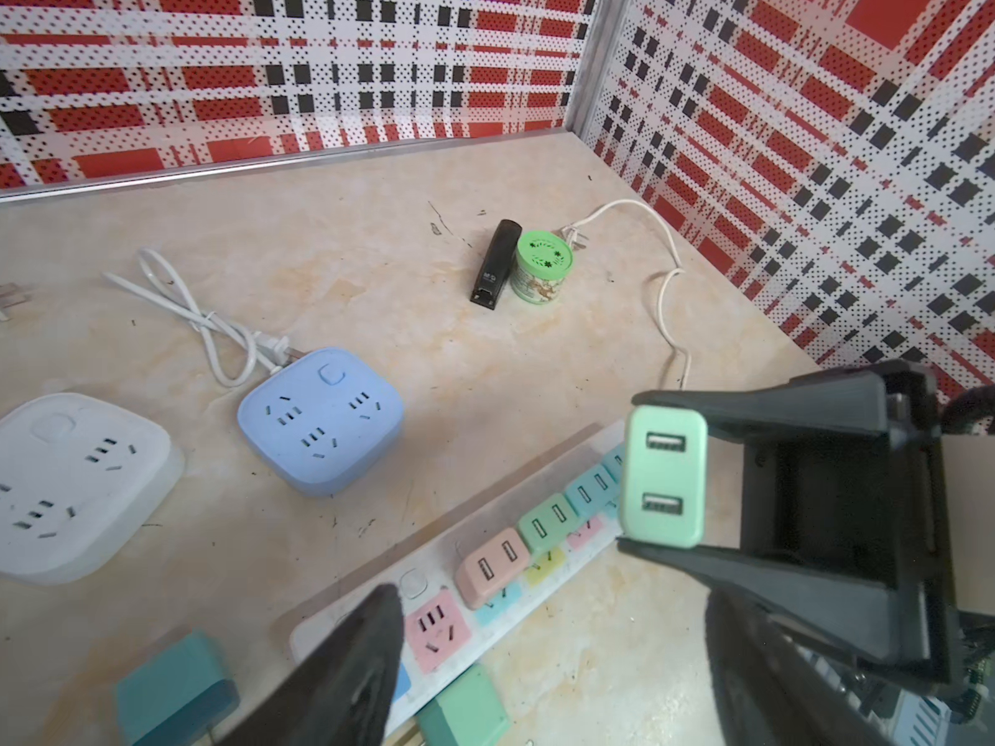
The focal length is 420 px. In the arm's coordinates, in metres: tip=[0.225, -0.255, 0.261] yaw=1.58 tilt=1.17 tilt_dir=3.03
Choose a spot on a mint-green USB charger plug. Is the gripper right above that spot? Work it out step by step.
Mint-green USB charger plug: at (662, 477)
Spot straight below the gripper: (451, 693)
Offset right in the image ≈ 0.038 m
Offset up in the image ≈ 0.038 m
Image right, in the arm's axes = (cos(yaw), sin(yaw)) = (cos(1.58), sin(1.58)) = (-0.009, 1.000)
Image up, in the arm's axes = (-sin(yaw), cos(yaw)) = (-1.000, -0.009)
Move = offset right · image right + offset up · image up = 0.038 · (-0.009, 1.000) + 0.038 · (-1.000, -0.009) = (-0.038, 0.038) m
Target = tip + move = (0.225, -0.255) + (-0.038, 0.038) = (0.187, -0.217) m
Length of the move = √((-0.038)² + 0.038²) = 0.054 m
Lined up (within 0.02 m)? 0.054 ≥ 0.02, so no
